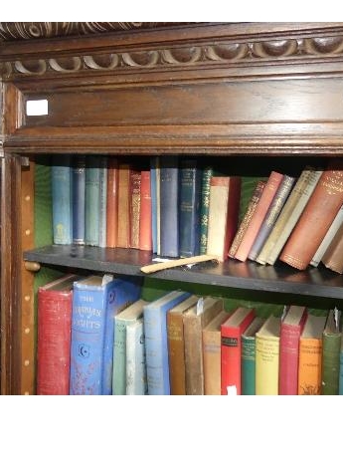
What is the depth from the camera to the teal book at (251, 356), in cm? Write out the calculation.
Opposite edges: (255, 318), (245, 395)
Real span across the line of sight ≈ 18.1 cm
Apparent span = √((255 − 245)² + (395 − 318)²) = 78 px
Focal length ≈ 420 px
Distance = focal length × real span ÷ apparent span = 420 × 18.1 ÷ 78 = 97.5 cm
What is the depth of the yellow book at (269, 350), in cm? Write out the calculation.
Opposite edges: (268, 317), (265, 395)
Real span across the line of sight ≈ 17.9 cm
Apparent span = √((268 − 265)² + (395 − 317)²) = 78 px
Distance = focal length × real span ÷ apparent span = 420 × 17.9 ÷ 78 = 96.4 cm
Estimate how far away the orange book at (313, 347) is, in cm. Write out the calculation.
Opposite edges: (314, 310), (308, 395)
Real span across the line of sight ≈ 18.6 cm
Apparent span = √((314 − 308)² + (395 − 310)²) = 85 px
Distance = focal length × real span ÷ apparent span = 420 × 18.6 ÷ 85 = 91.9 cm
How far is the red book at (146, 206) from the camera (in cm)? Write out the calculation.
Opposite edges: (145, 170), (145, 251)
Real span across the line of sight ≈ 21.3 cm
Apparent span = 251 − 170 = 81 px
Distance = focal length × real span ÷ apparent span = 420 × 21.3 ÷ 81 = 110.4 cm
